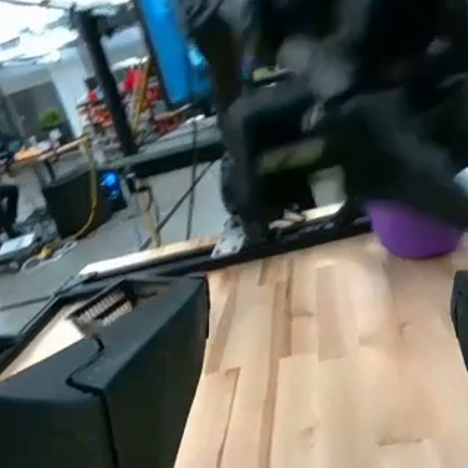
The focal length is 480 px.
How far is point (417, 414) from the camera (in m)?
0.39
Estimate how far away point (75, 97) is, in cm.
495.0
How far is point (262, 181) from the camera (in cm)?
23.3
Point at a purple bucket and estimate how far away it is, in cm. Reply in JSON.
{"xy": [415, 237], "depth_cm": 61.1}
